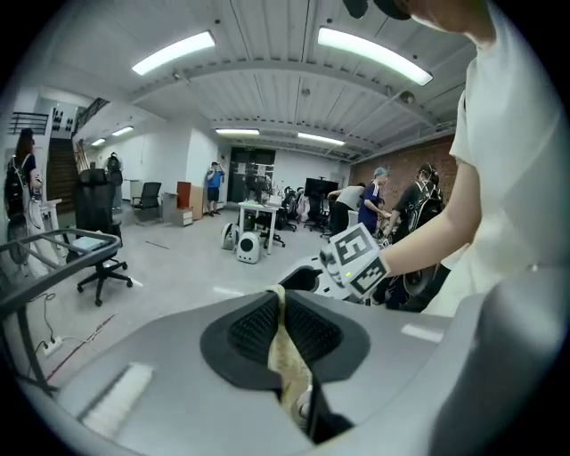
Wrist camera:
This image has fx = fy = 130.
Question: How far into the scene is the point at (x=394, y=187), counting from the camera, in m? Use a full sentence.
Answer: In camera coordinates, the point at (x=394, y=187) has a depth of 2.54 meters.

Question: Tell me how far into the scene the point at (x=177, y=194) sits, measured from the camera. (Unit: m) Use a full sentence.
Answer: The image puts the point at (x=177, y=194) at a depth of 2.74 meters.

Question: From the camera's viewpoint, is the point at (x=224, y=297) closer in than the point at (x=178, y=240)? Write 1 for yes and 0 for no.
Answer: 1

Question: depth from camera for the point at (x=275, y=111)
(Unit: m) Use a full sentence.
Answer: The point at (x=275, y=111) has a depth from the camera of 2.61 meters.

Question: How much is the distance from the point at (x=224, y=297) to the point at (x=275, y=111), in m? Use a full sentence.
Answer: The distance from the point at (x=224, y=297) to the point at (x=275, y=111) is 3.69 meters.

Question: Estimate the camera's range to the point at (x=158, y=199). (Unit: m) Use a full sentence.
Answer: The camera is separated from the point at (x=158, y=199) by 2.68 meters.

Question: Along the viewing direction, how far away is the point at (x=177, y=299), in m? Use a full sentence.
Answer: Relative to the camera, the point at (x=177, y=299) sits at a depth of 0.94 meters.

